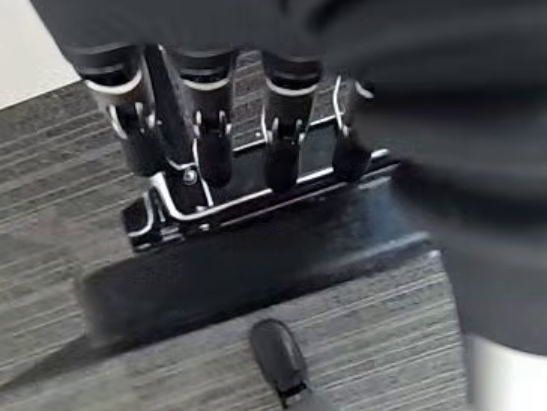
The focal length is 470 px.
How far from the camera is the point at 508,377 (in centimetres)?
10.5

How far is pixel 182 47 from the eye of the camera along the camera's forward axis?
0.312 feet

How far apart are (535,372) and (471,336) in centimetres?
1.6

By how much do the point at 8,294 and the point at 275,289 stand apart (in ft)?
2.310

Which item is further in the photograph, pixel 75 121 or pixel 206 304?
pixel 75 121

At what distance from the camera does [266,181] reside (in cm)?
18.3

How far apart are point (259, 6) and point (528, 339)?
83mm

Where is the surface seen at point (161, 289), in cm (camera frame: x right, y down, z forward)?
(-4.0, 3.0, 16.8)

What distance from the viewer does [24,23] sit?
55.0 cm

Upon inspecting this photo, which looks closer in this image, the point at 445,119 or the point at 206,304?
the point at 445,119

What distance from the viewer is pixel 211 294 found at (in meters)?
0.167

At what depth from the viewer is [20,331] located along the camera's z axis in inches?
28.63

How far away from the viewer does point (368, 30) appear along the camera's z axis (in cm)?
6.6

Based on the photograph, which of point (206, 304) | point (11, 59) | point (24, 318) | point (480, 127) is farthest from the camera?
point (24, 318)

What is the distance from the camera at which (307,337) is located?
2.381 feet

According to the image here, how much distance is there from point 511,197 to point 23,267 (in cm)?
78.3

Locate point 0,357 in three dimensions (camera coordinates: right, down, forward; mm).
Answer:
(-430, 240, 727)

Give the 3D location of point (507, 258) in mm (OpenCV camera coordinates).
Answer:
(42, 9, 83)

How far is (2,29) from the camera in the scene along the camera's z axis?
1.797 ft

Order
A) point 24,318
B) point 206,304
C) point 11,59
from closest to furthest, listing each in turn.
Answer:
point 206,304 < point 11,59 < point 24,318

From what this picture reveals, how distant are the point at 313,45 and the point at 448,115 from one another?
0.023 meters

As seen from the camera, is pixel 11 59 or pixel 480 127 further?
pixel 11 59
